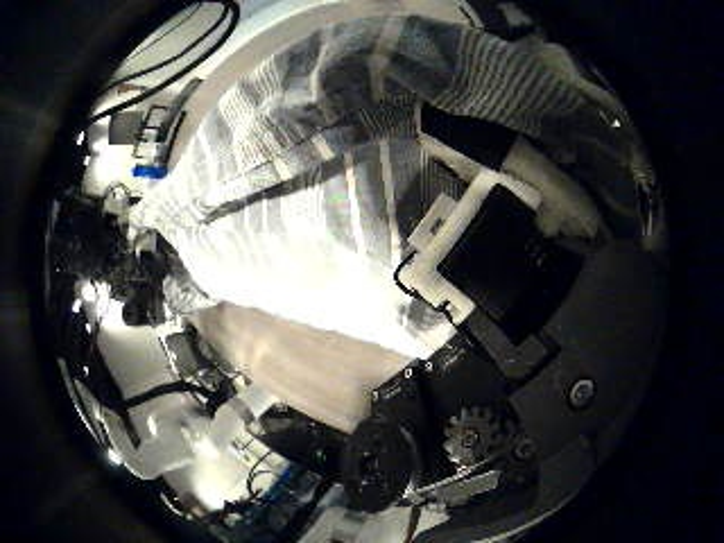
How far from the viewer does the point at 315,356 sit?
0.24 m

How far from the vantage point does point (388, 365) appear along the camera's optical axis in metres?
0.20

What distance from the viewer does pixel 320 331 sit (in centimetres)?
23.1

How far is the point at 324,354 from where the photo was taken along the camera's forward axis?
0.23 metres

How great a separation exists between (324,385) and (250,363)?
21.5 cm

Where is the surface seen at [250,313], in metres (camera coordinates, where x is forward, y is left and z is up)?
(0.289, 0.202, -0.088)

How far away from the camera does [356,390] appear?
0.744ft

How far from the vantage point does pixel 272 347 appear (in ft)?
0.92

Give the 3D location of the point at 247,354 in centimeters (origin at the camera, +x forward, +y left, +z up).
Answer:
(32.5, 24.8, -19.9)

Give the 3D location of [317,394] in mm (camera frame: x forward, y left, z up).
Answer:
(260, 68, -231)

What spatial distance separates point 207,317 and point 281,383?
31.3 cm

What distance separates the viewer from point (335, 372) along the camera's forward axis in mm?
234

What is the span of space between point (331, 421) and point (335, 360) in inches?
7.07

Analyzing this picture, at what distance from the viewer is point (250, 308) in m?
0.29

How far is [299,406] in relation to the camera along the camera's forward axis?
0.29 m
